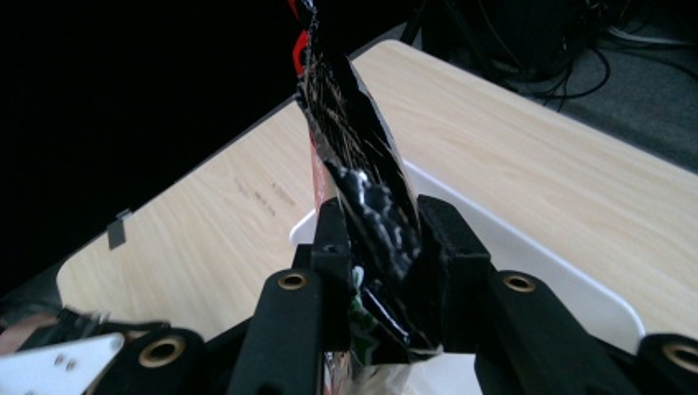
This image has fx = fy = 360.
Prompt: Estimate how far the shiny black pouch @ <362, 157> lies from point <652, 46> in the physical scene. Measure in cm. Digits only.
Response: 173.0

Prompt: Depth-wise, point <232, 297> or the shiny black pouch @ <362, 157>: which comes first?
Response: shiny black pouch @ <362, 157>

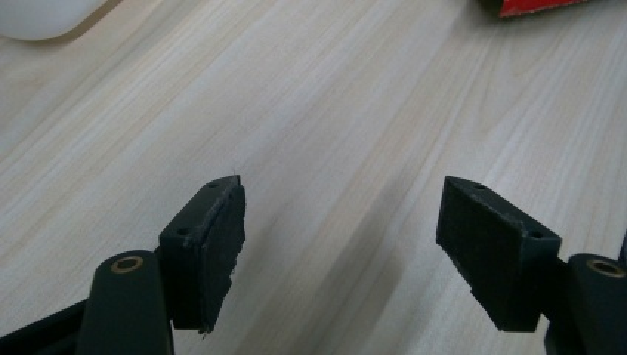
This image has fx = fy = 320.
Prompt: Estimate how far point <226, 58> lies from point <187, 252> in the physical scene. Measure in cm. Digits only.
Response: 11.3

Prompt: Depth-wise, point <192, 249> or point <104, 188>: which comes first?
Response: point <192, 249>

